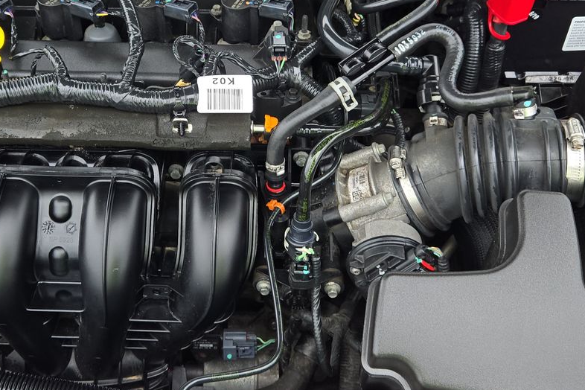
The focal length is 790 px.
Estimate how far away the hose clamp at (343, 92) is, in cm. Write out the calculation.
Edge pixels: (336, 77), (355, 108)
Actual span ≈ 3.4 cm
Apparent span = sqrt((355 - 336)^2 + (108 - 77)^2) = 36 px
Depth = focal length * actual span / apparent span = 790 * 3.4 / 36 = 74.6 cm
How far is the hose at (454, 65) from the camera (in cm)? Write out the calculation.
Edge pixels: (414, 29), (510, 105)
Actual span ≈ 11.1 cm
Apparent span = sqrt((510 - 414)^2 + (105 - 29)^2) = 122 px
Depth = focal length * actual span / apparent span = 790 * 11.1 / 122 = 71.9 cm
